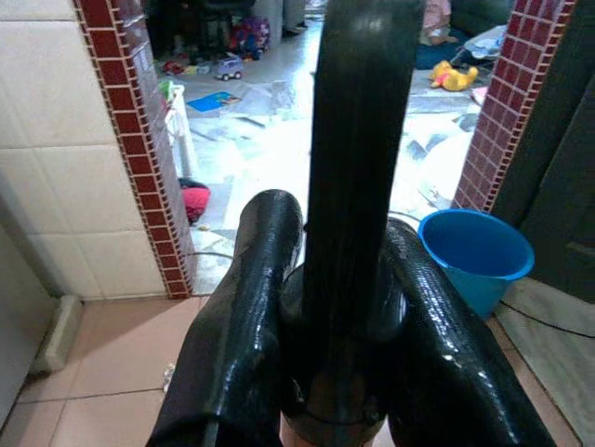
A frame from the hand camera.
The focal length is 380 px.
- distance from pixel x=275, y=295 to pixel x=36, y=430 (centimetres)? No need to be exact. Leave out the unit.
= 102
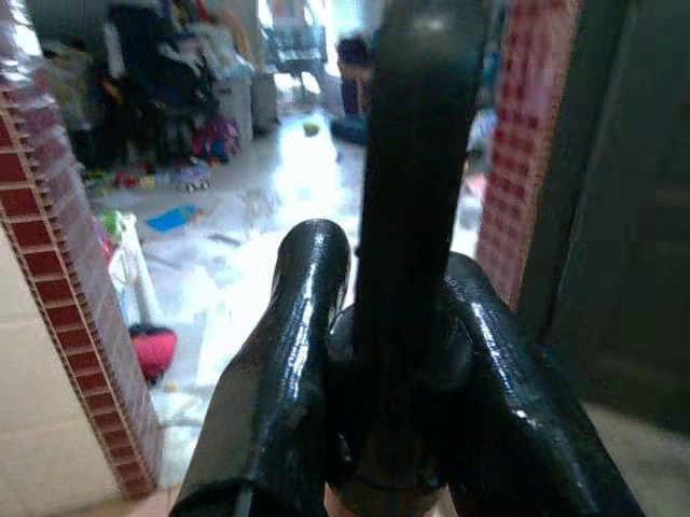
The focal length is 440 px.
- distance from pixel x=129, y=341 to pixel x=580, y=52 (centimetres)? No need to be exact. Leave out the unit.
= 102
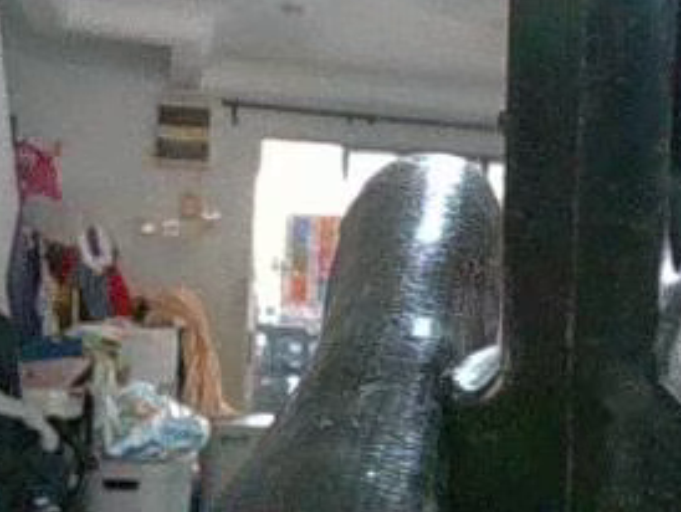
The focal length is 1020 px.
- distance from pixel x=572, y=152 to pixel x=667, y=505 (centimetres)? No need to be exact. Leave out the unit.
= 2
